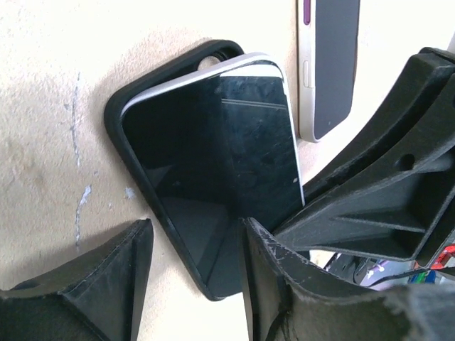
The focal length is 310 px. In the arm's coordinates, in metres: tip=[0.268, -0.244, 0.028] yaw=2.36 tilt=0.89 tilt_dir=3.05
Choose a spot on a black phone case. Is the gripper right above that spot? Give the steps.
Black phone case: at (225, 50)
Going straight down, the gripper lands at: (188, 220)
Error right in the image ≈ 0.029 m
Error up in the image ≈ 0.081 m
Image right, in the arm's axes = (cos(yaw), sin(yaw)) = (cos(2.36), sin(2.36)) = (-0.710, 0.704)
Image up, in the arm's axes = (-sin(yaw), cos(yaw)) = (-0.704, -0.710)
Move = error right · image right + error up · image up = 0.029 · (-0.710, 0.704) + 0.081 · (-0.704, -0.710) = (-0.078, -0.037) m
New position = tip + move = (0.268, -0.244) + (-0.078, -0.037) = (0.190, -0.281) m
Distance to move = √((-0.078)² + (-0.037)²) = 0.086 m
Lined up (within 0.02 m)? 0.086 ≥ 0.02, so no
